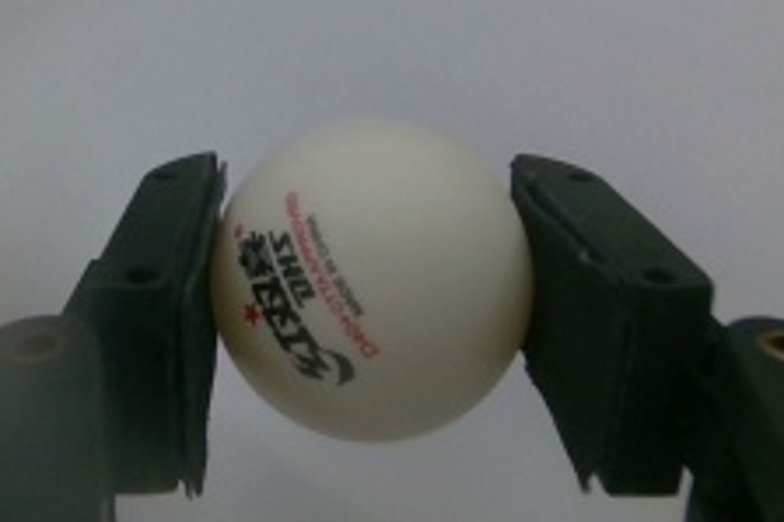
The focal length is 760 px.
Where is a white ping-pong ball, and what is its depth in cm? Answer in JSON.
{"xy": [369, 275], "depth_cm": 7.8}
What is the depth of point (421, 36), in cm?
26.9
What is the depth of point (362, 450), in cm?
17.8
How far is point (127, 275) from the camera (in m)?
0.076
